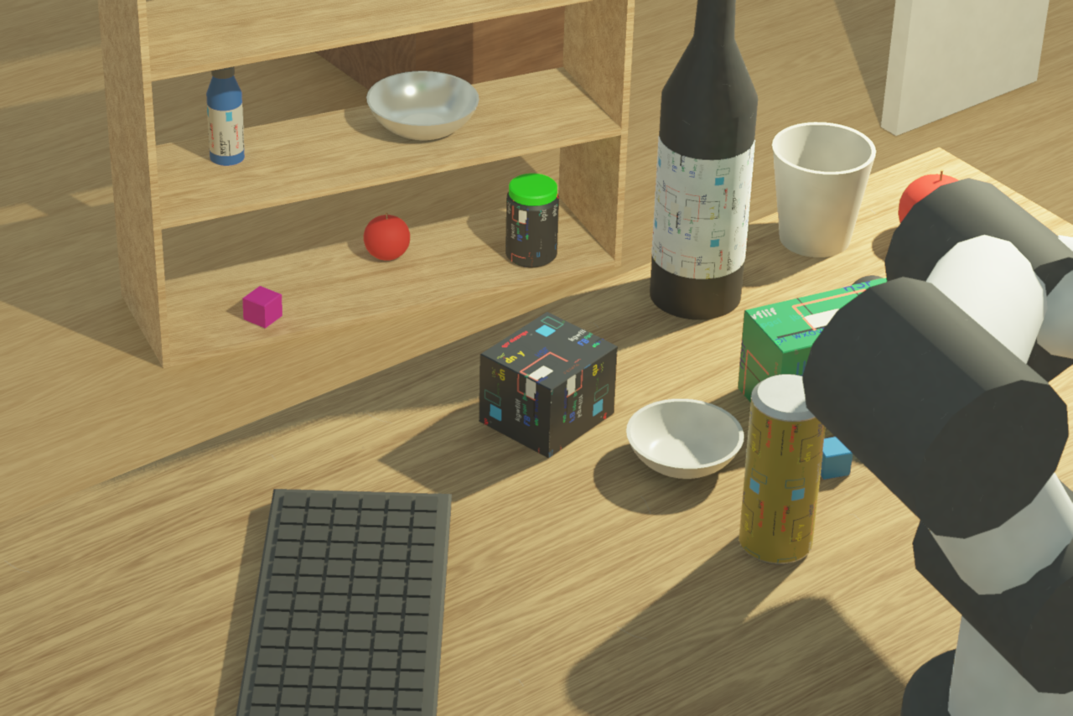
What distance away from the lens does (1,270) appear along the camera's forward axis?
353.6cm

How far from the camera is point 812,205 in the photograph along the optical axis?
6.975 feet

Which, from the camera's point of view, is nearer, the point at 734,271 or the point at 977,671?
the point at 977,671

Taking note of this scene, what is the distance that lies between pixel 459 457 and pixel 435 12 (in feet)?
4.72

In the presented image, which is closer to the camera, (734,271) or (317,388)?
(734,271)

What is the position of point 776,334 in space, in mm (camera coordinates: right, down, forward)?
(182, -17, 1932)

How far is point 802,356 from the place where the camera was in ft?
6.31

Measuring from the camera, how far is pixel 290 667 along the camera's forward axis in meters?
1.70

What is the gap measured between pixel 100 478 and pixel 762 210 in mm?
1097

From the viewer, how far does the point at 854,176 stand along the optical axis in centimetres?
211.1

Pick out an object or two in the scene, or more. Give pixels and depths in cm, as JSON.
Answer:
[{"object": "can", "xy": [780, 473], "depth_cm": 177.2}, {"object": "block", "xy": [835, 459], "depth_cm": 189.9}]

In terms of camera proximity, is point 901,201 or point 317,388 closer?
point 901,201

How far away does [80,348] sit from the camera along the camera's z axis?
3385 millimetres

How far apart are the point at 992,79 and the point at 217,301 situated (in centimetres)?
130.6

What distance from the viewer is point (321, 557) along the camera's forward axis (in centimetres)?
179.1

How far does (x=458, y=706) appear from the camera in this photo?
1693 mm

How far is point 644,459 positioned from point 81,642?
0.43 metres

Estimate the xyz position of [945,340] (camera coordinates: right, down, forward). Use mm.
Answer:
(228, -10, 1423)
